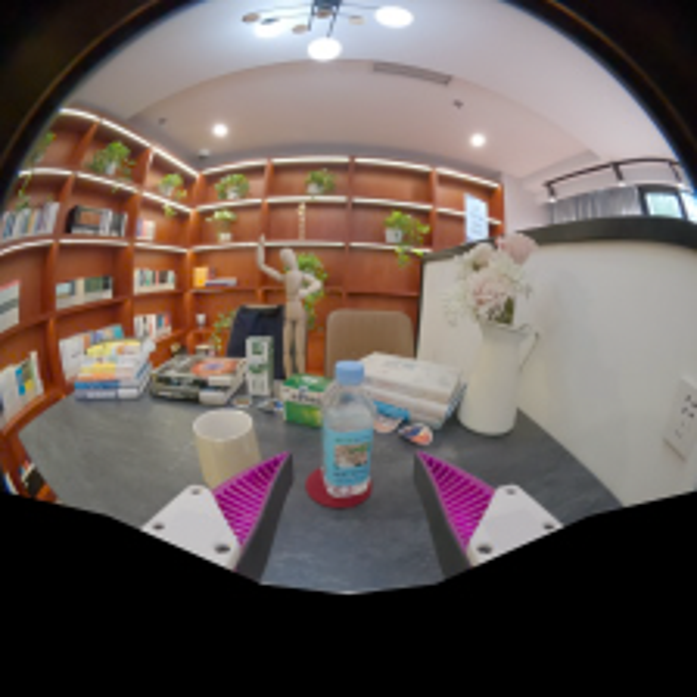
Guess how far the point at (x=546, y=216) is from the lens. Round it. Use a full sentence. The point at (x=546, y=216) appears at a camera distance of 2.1 m.
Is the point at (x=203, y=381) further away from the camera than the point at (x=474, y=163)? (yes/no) no
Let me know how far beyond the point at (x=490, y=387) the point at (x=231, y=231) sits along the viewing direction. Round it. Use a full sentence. Behind the point at (x=490, y=387), at a greater camera distance, sits the point at (x=231, y=231), by 1.9 m.
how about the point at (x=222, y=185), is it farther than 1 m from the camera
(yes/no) yes
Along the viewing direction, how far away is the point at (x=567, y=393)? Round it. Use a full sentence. The range from the camera to the point at (x=567, y=393) is 0.4 m.
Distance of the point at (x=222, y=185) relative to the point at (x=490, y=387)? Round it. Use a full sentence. The Euclidean distance from the point at (x=490, y=387) to the point at (x=222, y=185) measures 2.8 m.
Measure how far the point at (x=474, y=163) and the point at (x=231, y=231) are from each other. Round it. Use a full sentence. Measured in 3D, the distance from the point at (x=474, y=163) to the point at (x=231, y=231) is 2.5 m.
